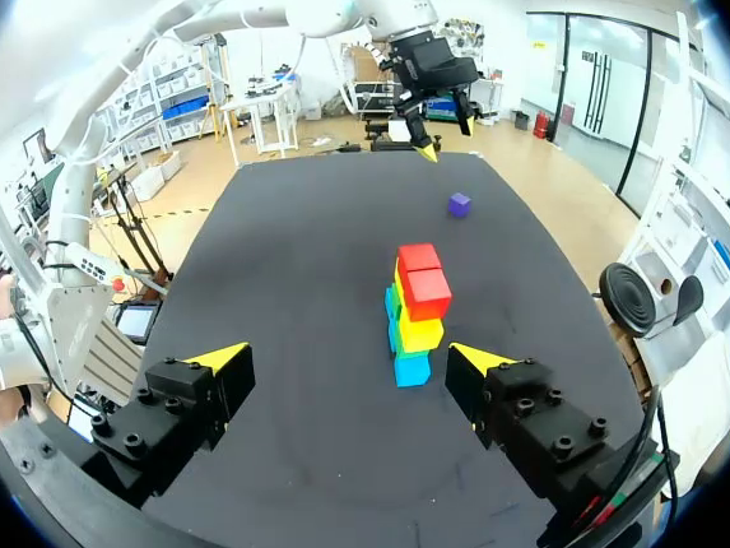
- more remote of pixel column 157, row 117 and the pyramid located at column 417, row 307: Pixel column 157, row 117
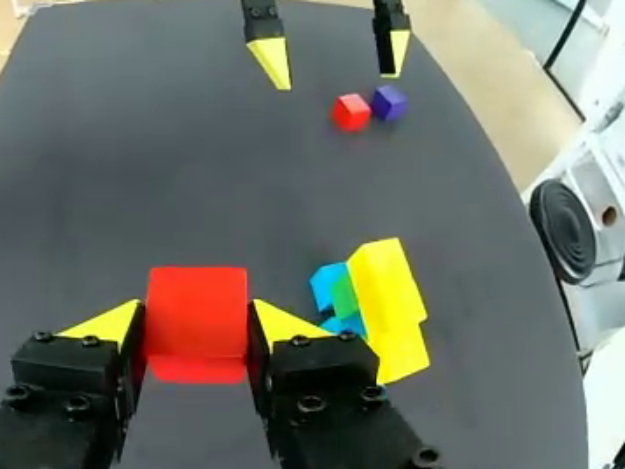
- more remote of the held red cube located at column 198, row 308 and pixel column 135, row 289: Pixel column 135, row 289
